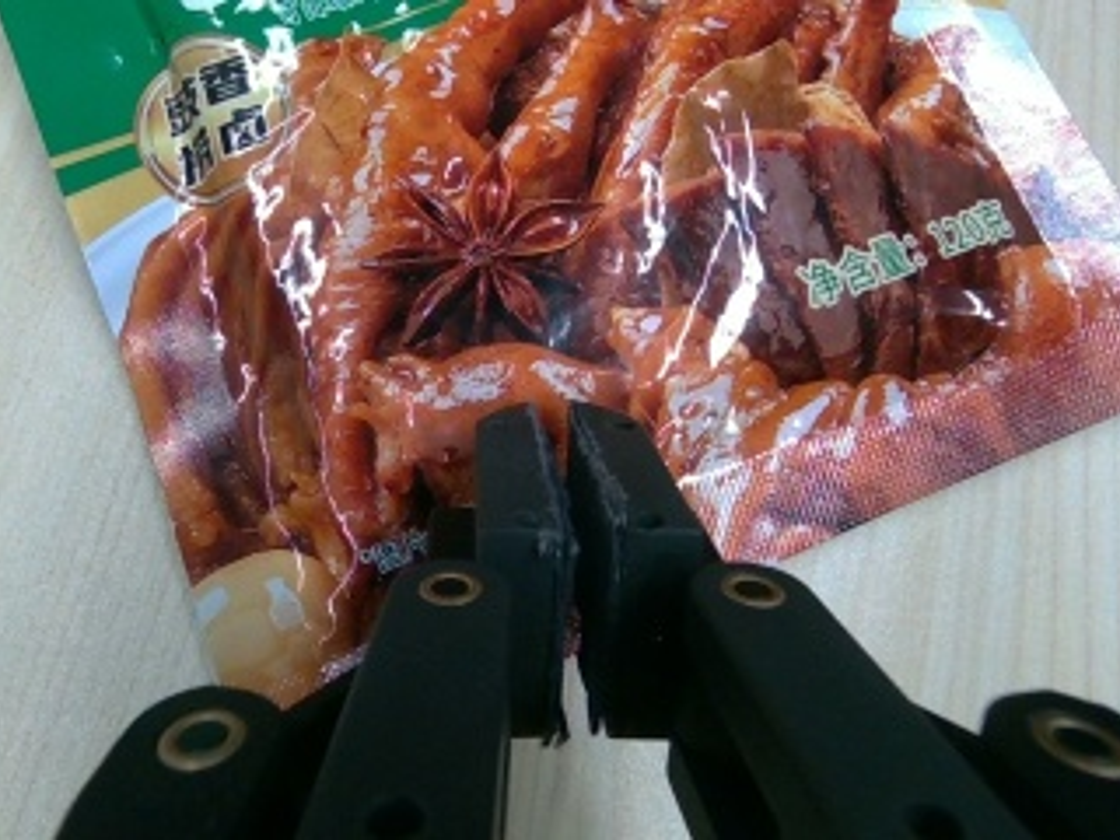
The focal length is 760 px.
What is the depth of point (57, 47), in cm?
11.3
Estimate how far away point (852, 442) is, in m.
0.12
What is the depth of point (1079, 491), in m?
0.12
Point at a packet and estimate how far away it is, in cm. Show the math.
Pixel: (740, 218)
Edge pixels: (125, 358), (1048, 85)
Apparent span = sqrt((1048 - 125)^2 + (358 - 85)^2) = 963 px
True span ≈ 16.1 cm
Depth = focal length * true span / apparent span = 760 * 16.1 / 963 = 12.7 cm
